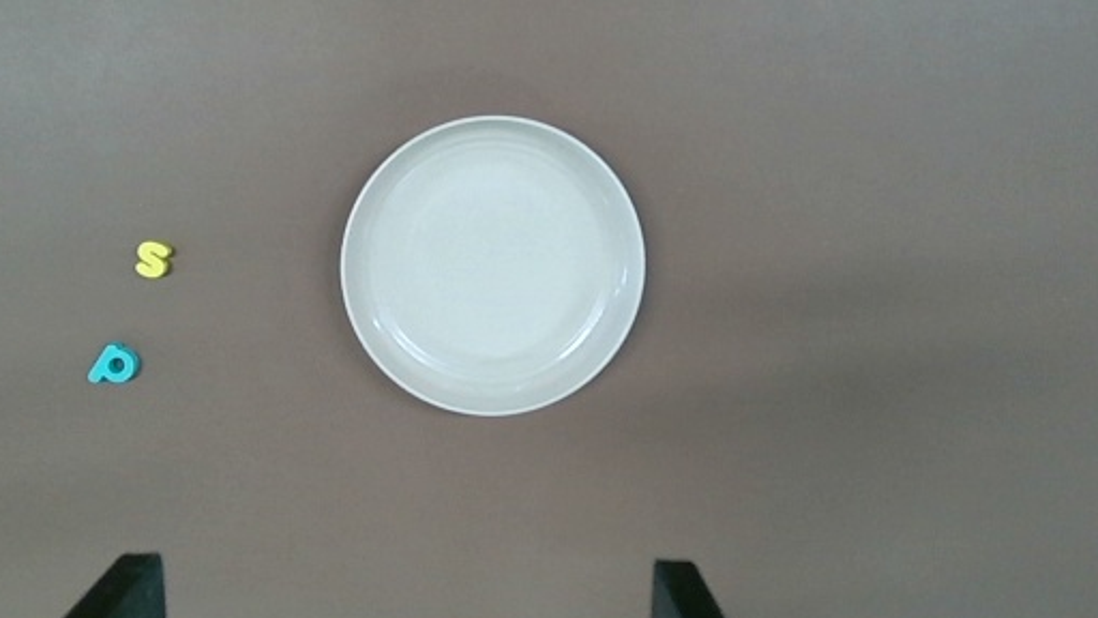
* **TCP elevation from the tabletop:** 406 mm
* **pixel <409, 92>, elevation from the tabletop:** 0 mm
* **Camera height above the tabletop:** 557 mm
